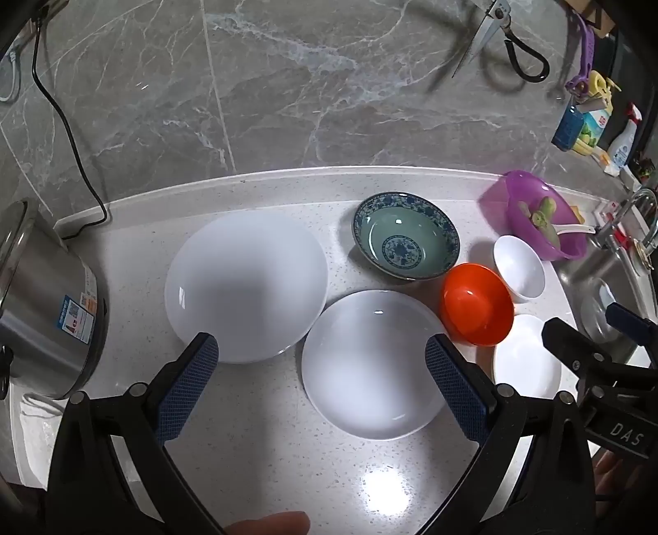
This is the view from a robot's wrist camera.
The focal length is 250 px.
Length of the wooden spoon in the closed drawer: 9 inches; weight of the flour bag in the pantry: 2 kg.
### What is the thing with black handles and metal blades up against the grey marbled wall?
A pair of scissors

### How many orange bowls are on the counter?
Just one

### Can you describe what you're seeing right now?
I see a pale speckled kitchen counter with white dishes, a patterned green bowl, an orange bowl and a purple container near a sink, plus a metal cooker on the left and black gripper arms in front.

### Is the blue-patterned green bowl seen at [405, 234] less than 540 mm from the camera? Return a boolean.
true

### Tell me how far into the scene the orange bowl seen at [477, 302] sits, measured from the camera. Answer in millimetres. Digits only.
307

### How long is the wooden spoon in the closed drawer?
9 inches

### What's the depth of the small white plate seen at [528, 356] in this frame in millimetres? Digits only.
275

### What is the Euclidean distance between the blue-patterned green bowl seen at [405, 234] and the small white plate seen at [528, 356] in millimetres? Digits only.
273

